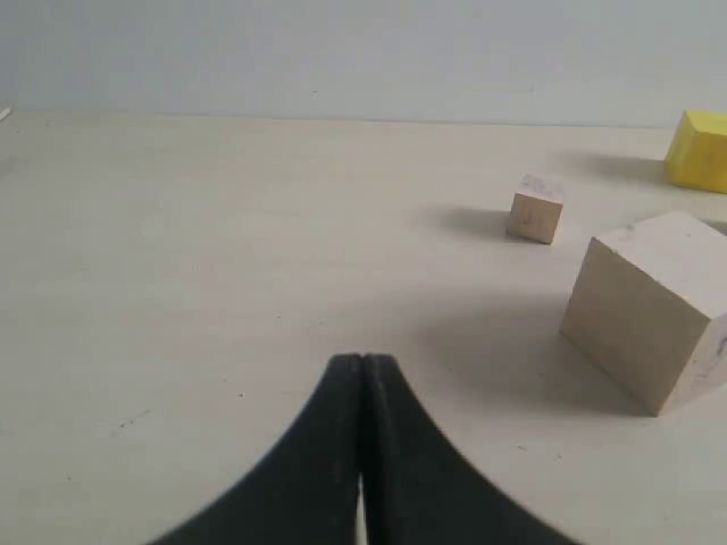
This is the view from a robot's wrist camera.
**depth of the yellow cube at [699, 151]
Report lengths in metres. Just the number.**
0.543

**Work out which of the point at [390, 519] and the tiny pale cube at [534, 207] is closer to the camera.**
point at [390, 519]

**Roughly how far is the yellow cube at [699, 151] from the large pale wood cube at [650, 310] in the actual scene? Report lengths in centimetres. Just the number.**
30.8

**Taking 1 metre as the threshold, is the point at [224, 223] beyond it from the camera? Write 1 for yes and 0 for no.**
0

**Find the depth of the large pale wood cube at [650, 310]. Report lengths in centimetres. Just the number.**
31.5

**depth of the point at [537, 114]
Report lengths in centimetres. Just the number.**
67.1

